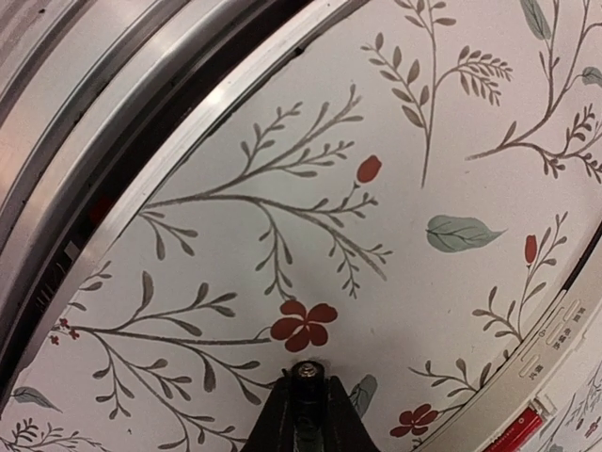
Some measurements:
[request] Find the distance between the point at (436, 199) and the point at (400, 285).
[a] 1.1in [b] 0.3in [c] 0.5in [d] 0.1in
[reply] [a] 1.1in
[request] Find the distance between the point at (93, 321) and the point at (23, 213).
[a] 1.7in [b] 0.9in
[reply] [a] 1.7in
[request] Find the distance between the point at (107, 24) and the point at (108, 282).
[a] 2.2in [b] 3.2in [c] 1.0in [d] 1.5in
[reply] [b] 3.2in
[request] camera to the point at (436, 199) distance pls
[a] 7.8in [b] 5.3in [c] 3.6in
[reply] [c] 3.6in
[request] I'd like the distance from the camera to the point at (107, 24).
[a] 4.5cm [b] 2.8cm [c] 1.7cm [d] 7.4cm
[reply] [d] 7.4cm
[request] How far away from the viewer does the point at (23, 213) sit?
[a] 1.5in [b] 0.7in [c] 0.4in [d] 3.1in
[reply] [d] 3.1in
